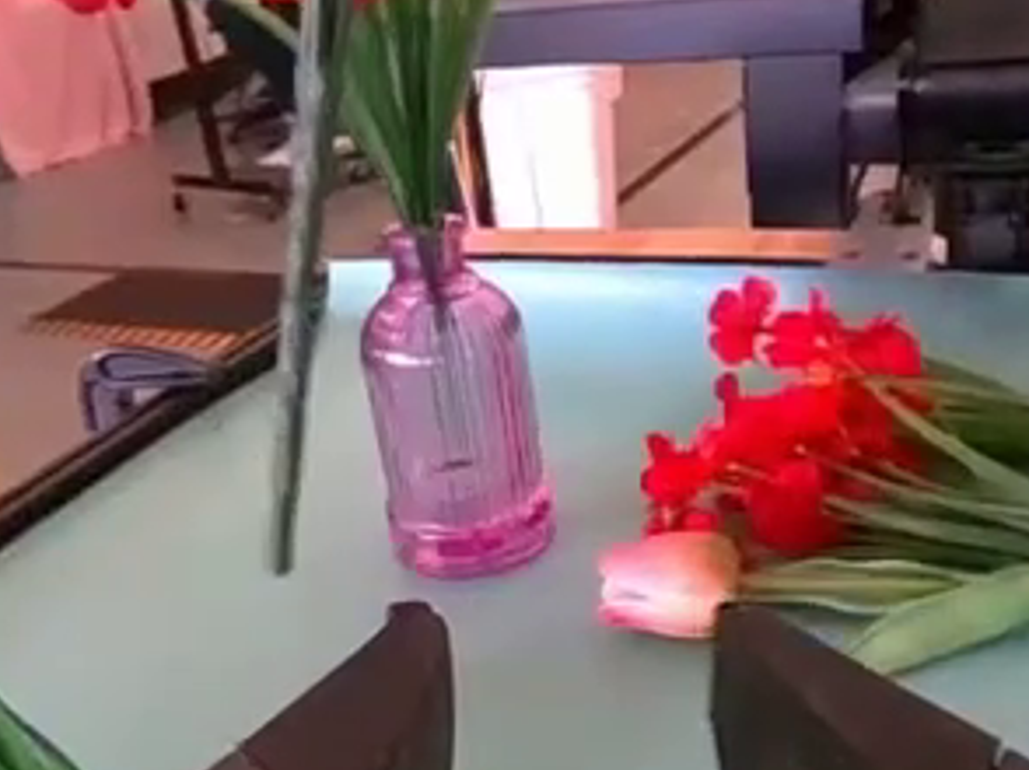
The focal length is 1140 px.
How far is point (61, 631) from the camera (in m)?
0.43
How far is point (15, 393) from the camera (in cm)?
296.9
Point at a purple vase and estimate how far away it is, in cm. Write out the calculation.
Location: (456, 414)
Endpoints: (423, 233), (480, 575)
Apparent span = sqrt((480 - 423)^2 + (575 - 233)^2) = 347 px
Real span: about 12.6 cm
Distance from the camera = focal length * real span / apparent span = 1140 * 12.6 / 347 = 41.4 cm
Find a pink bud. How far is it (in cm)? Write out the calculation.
Location: (666, 575)
Endpoints: (600, 586), (740, 586)
Apparent span = 740 - 600 = 140 px
Real span: about 4.5 cm
Distance from the camera = focal length * real span / apparent span = 1140 * 4.5 / 140 = 36.6 cm
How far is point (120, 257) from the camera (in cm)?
389.5
